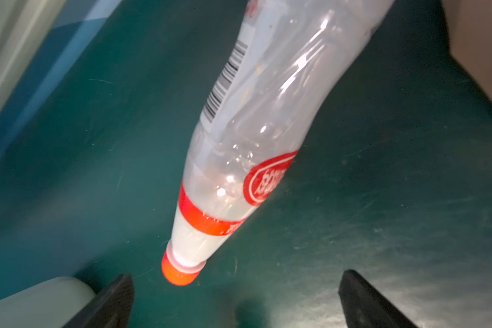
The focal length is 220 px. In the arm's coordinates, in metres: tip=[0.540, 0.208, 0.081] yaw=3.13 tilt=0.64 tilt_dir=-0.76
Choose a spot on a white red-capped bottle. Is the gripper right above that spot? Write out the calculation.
White red-capped bottle: pixel (254, 132)
Going straight down, the gripper lands at: (271, 232)
Error right in the picture ≈ 0.006 m (measured in the arm's xy plane; from this camera angle, the point appears left of the landing spot)
Error up in the picture ≈ 0.062 m
Picture right, in the arm's axes = (cos(yaw), sin(yaw)) = (cos(3.13), sin(3.13)) = (-1.000, 0.012)
Picture up, in the arm's axes = (-sin(yaw), cos(yaw)) = (-0.012, -1.000)
Move = error right × picture right + error up × picture up = 0.006 × (-1.000, 0.012) + 0.062 × (-0.012, -1.000) = (-0.007, -0.062) m
New position = tip + move = (0.540, 0.208) + (-0.007, -0.062) = (0.533, 0.146) m
Length of the move = √((-0.007)² + (-0.062)²) = 0.062 m
Lined up (within 0.02 m)? 0.062 ≥ 0.02, so no
